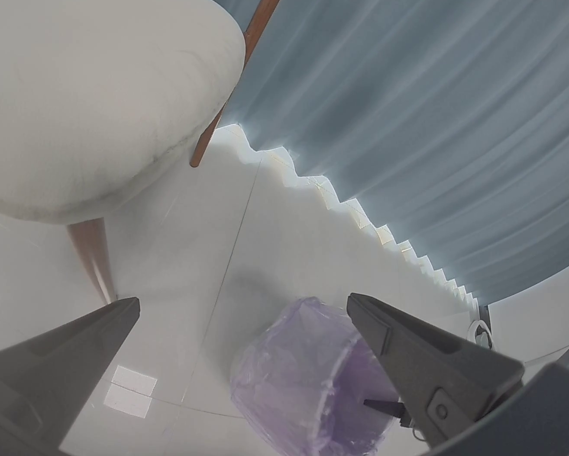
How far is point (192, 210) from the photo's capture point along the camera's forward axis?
0.543 meters

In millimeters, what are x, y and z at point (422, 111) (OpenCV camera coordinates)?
(437, -330, 586)

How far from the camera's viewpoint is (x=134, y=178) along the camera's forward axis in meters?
0.082

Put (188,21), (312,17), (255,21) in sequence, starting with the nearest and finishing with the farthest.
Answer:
(188,21) → (255,21) → (312,17)

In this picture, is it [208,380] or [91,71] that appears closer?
[91,71]

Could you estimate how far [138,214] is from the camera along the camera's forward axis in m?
0.454

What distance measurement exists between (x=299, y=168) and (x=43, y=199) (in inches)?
29.75

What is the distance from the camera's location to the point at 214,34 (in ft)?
0.474

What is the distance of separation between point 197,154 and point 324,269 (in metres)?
0.524

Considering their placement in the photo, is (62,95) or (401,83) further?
(401,83)

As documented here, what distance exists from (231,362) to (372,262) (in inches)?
26.21

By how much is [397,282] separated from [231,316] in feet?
2.571

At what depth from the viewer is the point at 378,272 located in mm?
916

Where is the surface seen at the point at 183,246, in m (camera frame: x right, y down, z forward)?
(-0.235, 0.050, 0.497)

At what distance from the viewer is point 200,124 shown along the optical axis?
12.0 centimetres

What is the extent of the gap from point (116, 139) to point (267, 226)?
0.601 meters

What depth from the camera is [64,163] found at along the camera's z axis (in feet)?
0.186

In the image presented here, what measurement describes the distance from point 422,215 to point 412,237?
12.8cm

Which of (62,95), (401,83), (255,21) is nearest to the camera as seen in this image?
(62,95)

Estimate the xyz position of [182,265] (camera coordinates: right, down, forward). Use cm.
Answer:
(-22.8, 9.1, 48.0)

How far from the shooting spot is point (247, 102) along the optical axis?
0.614 metres

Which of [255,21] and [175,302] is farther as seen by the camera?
[175,302]

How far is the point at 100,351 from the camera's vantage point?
0.193 ft
